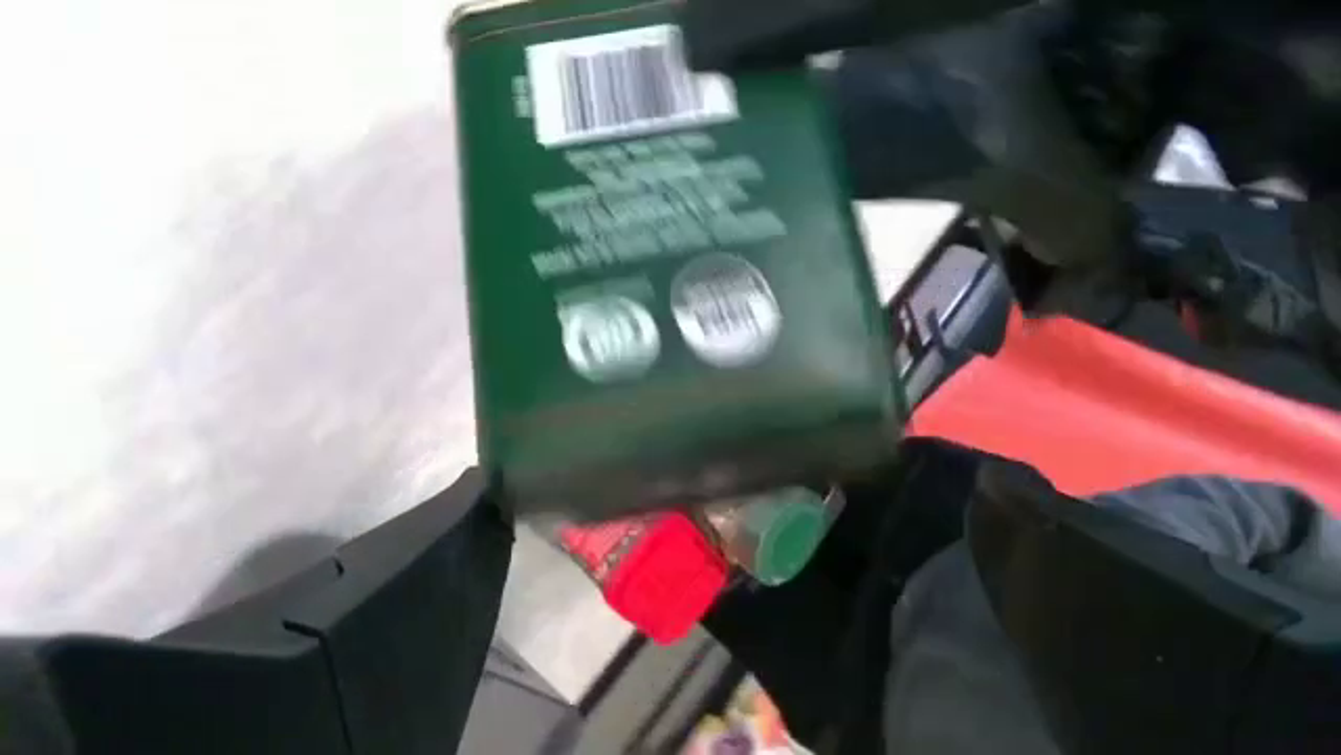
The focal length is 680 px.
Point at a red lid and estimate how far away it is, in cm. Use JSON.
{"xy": [667, 579], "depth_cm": 28.0}
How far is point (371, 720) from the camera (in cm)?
6.5
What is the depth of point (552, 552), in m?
0.36
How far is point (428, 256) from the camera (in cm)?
25.3
